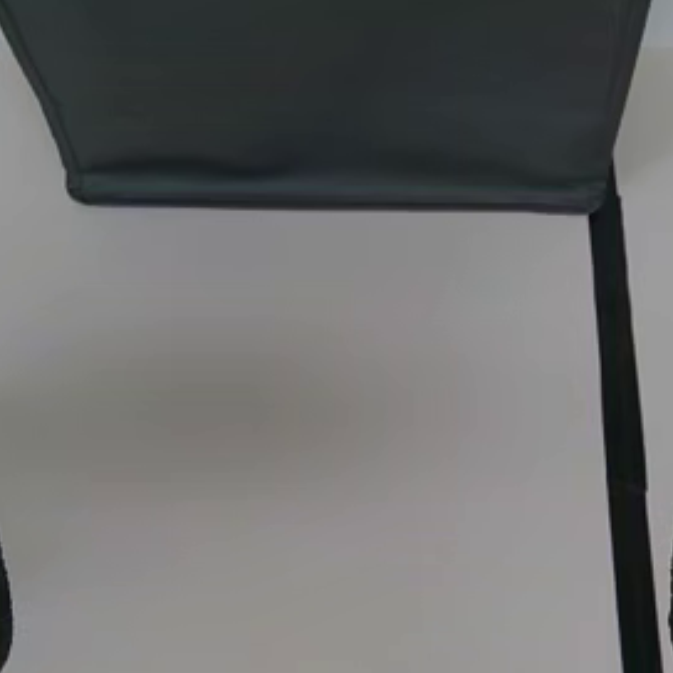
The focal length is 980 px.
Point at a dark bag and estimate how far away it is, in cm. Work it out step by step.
Position in the image: (236, 35)
Opposite edges: (8, 39), (639, 39)
Span in the image = 639 − 8 = 631 px
Actual span ≈ 29.1 cm
Distance = focal length × actual span ÷ span in the image = 980 × 29.1 ÷ 631 = 45.2 cm
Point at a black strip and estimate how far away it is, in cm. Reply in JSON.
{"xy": [614, 312], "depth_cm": 51.4}
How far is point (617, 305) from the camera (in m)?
0.517
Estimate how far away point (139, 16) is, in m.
0.432
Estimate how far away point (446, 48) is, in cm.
44.7
